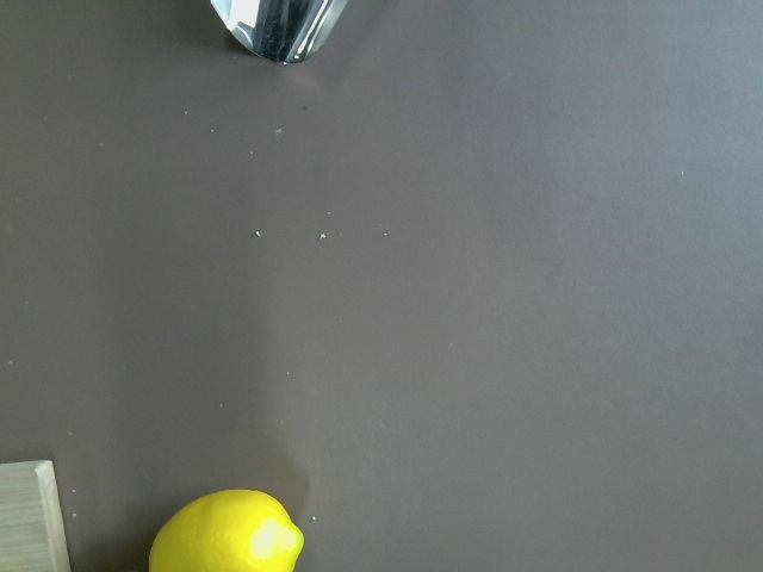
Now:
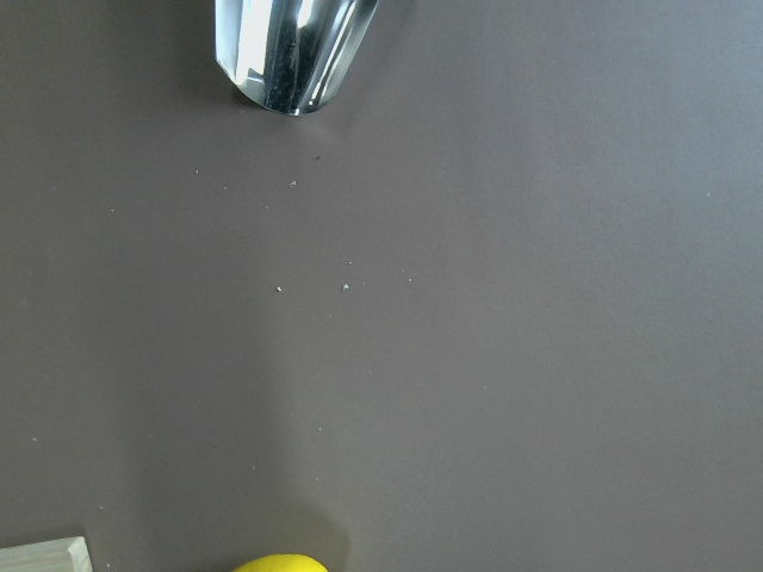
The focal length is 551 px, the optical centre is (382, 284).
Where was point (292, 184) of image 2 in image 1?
[277, 131]
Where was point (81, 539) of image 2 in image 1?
[49, 462]
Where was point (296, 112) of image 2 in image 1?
[285, 61]
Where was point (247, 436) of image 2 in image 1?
[217, 375]
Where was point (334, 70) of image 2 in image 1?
[323, 23]
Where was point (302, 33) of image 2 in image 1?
out of view
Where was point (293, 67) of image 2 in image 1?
[285, 17]
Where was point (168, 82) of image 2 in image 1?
[164, 24]
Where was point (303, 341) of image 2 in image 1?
[277, 286]
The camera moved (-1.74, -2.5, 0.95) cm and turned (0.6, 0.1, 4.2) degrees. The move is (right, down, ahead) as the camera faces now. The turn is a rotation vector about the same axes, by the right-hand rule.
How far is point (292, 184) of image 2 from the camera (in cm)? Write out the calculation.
In image 1: (277, 131)
Lens distortion: small
Corrected for the turn = (277, 131) rotated by (-0.6, -0.1, -4.2) degrees = (266, 145)
Disparity in y = 145 - 184 = -39 px
Pixels from centre = 145 - 284 = -139 px
Depth = (focal length * move down - pixels from centre * move ahead) / disparity = (551 * (-2.5) - (-139) * 0.95) / (-39) = (-1377.5 - (-132.05)) / (-39) = -1245.45 / (-39) = 31.9 cm
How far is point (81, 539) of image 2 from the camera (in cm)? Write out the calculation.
In image 1: (49, 462)
Lens distortion: small
Corrected for the turn = (49, 462) rotated by (-0.6, -0.1, -4.2) degrees = (61, 493)
Disparity in y = 493 - 539 = -46 px
Pixels from centre = 493 - 284 = 209 px
Depth = (focal length * move down - pixels from centre * move ahead) / disparity = (551 * (-2.5) - 209 * 0.95) / (-46) = (-1377.5 - 198.55) / (-46) = -1576.05 / (-46) = 34.3 cm
